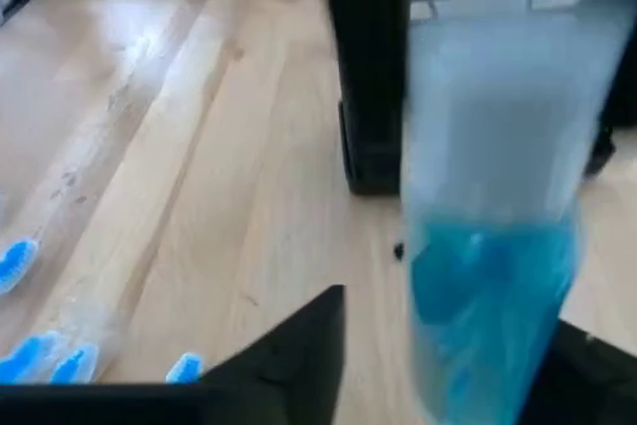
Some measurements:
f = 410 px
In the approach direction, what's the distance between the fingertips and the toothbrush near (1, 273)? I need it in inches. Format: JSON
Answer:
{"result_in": 3.2}
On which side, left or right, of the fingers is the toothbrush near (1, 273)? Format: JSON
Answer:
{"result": "left"}
